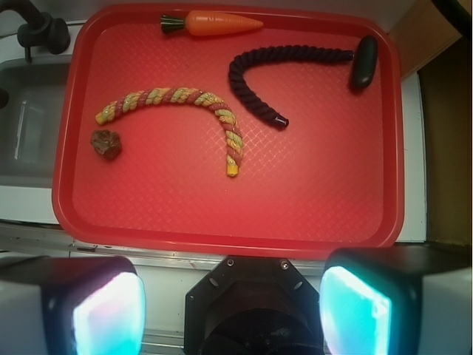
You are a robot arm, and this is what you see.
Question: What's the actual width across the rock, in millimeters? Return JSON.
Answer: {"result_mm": 37}

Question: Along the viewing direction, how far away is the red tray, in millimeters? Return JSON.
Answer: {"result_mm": 287}

